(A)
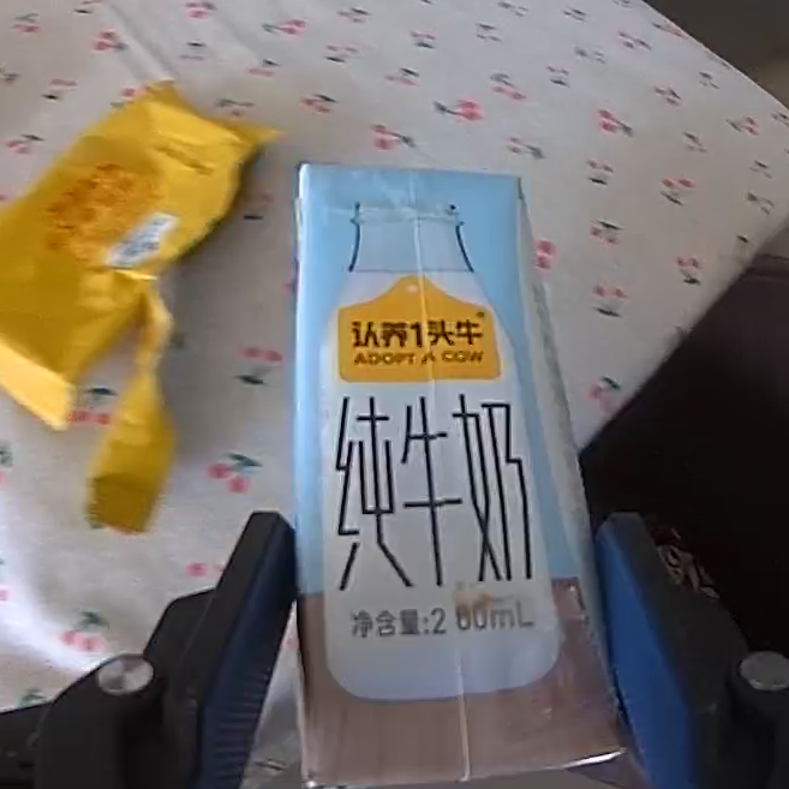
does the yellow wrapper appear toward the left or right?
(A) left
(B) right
(A) left
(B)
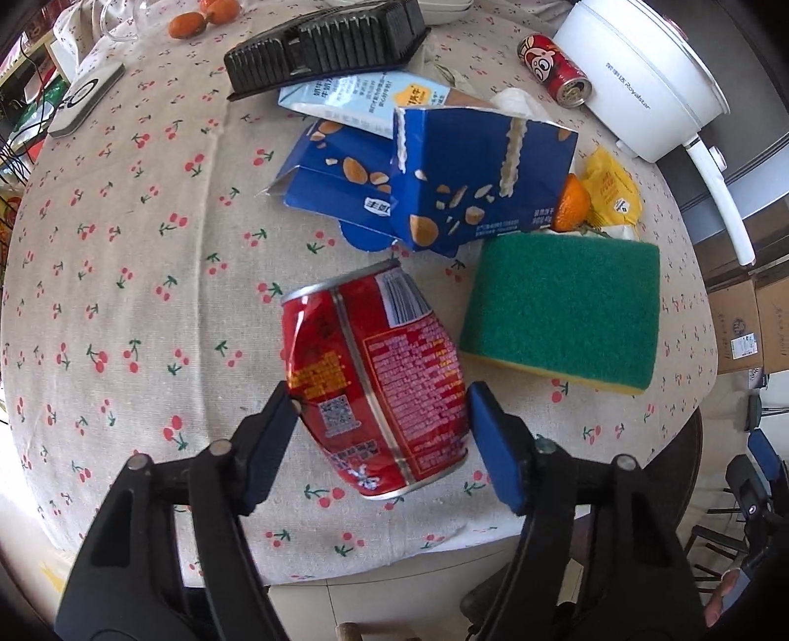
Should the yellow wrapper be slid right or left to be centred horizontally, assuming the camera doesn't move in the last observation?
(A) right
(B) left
(B) left
